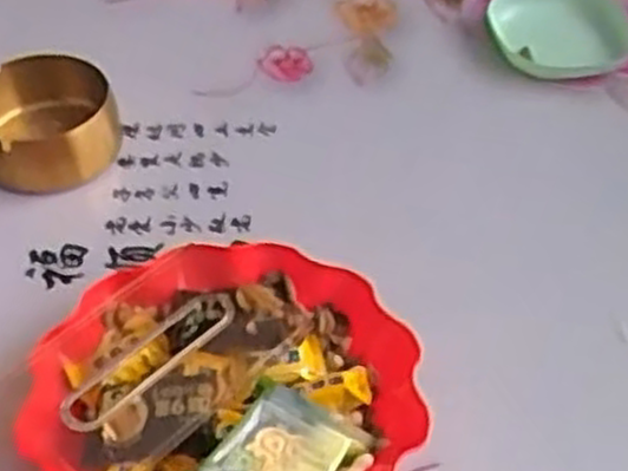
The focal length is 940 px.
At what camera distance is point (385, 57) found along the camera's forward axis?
857 mm

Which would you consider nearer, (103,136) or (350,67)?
(103,136)

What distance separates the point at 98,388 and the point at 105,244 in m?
0.166

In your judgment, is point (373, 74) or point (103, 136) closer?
point (103, 136)

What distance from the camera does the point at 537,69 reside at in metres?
0.828

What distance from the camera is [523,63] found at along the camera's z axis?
2.722 ft

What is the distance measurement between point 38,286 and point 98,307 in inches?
3.49

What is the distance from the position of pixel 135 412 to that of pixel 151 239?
187 millimetres

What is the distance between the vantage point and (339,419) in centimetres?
56.4

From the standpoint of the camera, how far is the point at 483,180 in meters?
0.769

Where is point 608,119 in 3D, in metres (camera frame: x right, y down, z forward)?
(0.251, -0.099, 0.803)

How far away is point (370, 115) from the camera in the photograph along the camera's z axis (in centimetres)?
82.0

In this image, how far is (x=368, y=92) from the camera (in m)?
0.827

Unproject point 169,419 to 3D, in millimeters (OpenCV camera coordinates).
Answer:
(-83, 106, 541)

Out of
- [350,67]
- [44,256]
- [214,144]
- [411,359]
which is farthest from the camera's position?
[350,67]

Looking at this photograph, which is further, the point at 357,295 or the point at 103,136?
the point at 103,136

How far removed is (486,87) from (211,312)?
364 millimetres

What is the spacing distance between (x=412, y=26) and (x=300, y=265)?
352 mm

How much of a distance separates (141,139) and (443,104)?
0.259m

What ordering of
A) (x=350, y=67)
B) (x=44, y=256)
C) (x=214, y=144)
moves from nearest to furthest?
(x=44, y=256) → (x=214, y=144) → (x=350, y=67)

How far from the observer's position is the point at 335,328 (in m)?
0.615

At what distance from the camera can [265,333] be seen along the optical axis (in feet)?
1.953

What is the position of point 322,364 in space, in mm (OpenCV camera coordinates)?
(6, 83, 603)
